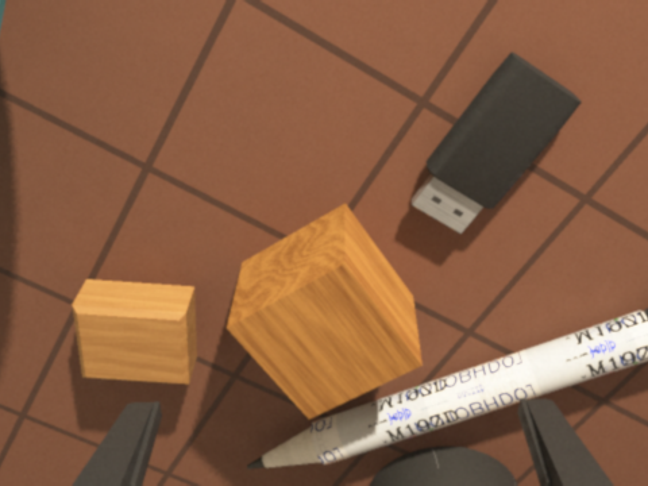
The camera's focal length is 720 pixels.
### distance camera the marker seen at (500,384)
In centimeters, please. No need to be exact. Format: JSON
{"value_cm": 19}

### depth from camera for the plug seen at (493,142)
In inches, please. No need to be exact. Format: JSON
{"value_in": 6}

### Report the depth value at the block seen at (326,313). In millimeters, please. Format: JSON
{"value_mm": 156}

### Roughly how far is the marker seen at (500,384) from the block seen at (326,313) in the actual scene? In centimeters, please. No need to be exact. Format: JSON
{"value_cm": 6}

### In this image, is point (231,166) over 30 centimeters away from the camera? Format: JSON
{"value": false}

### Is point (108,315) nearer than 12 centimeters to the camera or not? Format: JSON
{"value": false}

